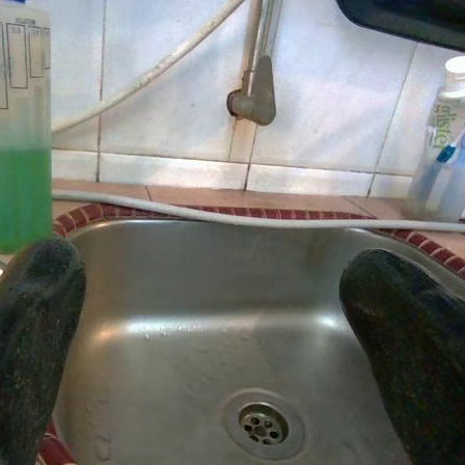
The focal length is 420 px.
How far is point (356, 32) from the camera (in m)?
0.497
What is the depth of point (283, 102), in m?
0.514
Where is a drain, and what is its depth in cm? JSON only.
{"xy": [262, 420], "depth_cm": 42.4}
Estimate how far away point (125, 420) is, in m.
0.396
